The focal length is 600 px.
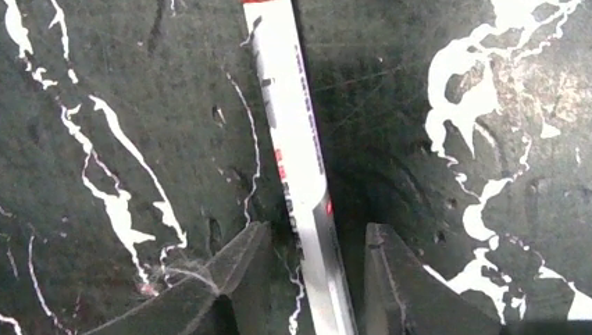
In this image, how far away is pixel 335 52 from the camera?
0.445 ft

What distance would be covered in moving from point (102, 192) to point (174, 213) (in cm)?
1.9

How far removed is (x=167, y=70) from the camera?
14.4cm

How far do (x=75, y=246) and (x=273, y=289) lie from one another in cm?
5.5

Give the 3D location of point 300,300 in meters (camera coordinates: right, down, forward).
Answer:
(0.002, 0.036, 0.164)

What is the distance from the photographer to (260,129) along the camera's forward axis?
0.146 metres

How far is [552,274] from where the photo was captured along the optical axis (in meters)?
0.149

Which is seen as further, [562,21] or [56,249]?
[56,249]

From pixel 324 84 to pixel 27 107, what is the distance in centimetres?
7.4

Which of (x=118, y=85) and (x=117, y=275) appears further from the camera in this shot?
(x=117, y=275)

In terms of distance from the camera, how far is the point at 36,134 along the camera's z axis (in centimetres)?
15.6

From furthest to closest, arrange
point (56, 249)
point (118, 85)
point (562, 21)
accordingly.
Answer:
point (56, 249) → point (118, 85) → point (562, 21)

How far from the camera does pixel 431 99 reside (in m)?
0.136

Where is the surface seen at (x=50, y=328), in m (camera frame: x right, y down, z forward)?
(-0.071, 0.047, 0.181)

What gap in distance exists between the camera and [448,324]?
0.256 ft

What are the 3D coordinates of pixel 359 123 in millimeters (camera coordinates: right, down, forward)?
(15, -10, 141)

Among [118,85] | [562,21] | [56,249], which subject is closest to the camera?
[562,21]

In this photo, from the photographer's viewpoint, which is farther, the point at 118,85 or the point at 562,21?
the point at 118,85

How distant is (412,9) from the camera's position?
0.129 metres

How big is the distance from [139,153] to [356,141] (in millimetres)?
54

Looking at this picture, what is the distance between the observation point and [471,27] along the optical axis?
12.9 cm

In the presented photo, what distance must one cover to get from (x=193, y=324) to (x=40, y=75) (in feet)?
0.305

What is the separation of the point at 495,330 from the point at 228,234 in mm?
93
